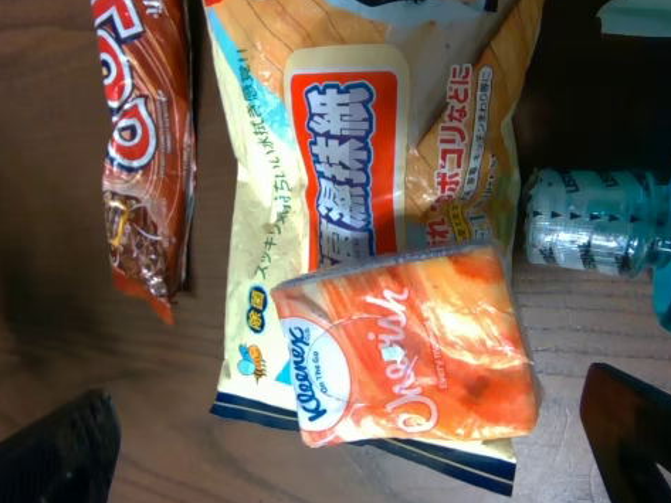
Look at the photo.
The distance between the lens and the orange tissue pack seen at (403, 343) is 13.2 centimetres.
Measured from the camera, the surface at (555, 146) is 16.6 centimetres away.
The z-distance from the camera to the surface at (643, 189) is 13.4 centimetres.
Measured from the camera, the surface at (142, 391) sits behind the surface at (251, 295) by 8.1 centimetres.
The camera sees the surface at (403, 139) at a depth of 13.9 centimetres.
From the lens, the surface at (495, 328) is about 12.2 centimetres away.
